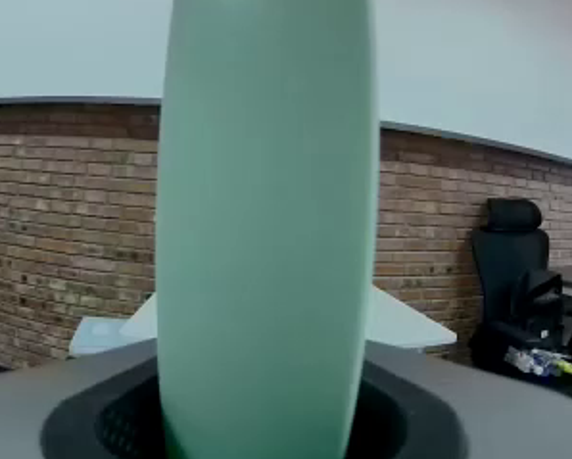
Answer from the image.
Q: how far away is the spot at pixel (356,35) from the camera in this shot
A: 61 mm
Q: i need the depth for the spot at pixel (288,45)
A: 61 mm
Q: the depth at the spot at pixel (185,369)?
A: 69 mm
